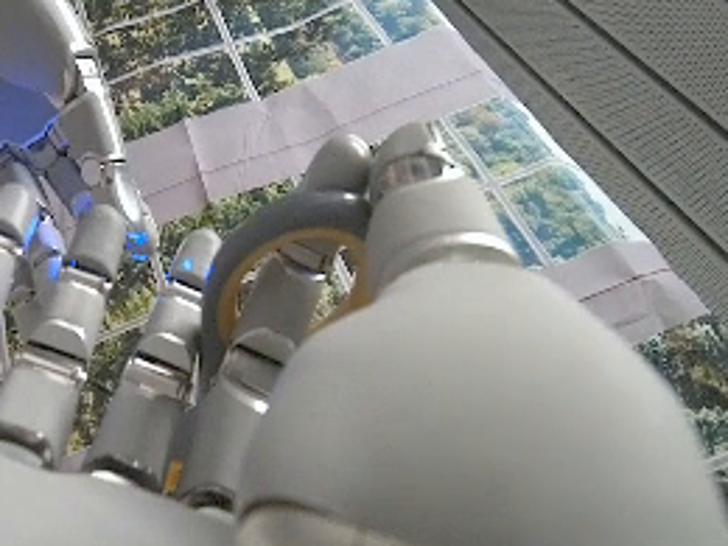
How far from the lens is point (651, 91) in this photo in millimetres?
1687

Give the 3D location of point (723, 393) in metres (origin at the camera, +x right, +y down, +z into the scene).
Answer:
(0.319, 0.107, 0.676)

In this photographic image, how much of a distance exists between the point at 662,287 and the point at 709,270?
1069 millimetres

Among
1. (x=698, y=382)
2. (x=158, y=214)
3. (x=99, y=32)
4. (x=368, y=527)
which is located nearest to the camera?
(x=368, y=527)

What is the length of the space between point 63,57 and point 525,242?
585 mm

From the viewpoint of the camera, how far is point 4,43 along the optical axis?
240 mm

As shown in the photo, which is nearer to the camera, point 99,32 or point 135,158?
point 135,158

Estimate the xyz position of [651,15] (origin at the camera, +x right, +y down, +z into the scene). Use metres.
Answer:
(0.599, -0.519, 1.636)

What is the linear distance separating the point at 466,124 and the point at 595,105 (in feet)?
3.618

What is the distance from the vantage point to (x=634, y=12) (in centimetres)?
166.6

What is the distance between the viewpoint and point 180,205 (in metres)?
0.762

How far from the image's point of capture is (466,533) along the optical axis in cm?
5.3

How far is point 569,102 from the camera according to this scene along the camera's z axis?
189.7cm

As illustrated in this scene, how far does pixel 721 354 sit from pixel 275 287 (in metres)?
0.665

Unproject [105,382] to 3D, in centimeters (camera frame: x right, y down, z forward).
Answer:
(-28.3, 11.0, 63.2)

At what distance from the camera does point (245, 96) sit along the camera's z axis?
878mm

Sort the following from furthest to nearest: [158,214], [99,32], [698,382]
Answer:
[99,32]
[158,214]
[698,382]

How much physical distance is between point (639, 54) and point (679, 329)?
114.7cm

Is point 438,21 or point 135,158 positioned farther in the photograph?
point 438,21

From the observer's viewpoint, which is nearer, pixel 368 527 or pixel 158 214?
pixel 368 527

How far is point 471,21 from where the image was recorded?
7.008ft

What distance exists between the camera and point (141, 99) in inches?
34.06

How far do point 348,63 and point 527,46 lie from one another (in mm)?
1189
